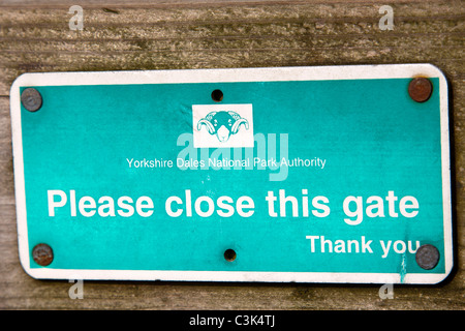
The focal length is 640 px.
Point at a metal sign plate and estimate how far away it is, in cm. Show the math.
Location: (234, 176)
Edges: (17, 173), (447, 176)
Size in the image = √((447 - 17)² + (176 - 173)²) = 430 px
Real size ≈ 19.3 cm
Distance = focal length × real size / size in the image = 640 × 19.3 / 430 = 28.7 cm
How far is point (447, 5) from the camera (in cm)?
27.9
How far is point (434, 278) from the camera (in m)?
0.28
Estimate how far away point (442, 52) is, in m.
0.28
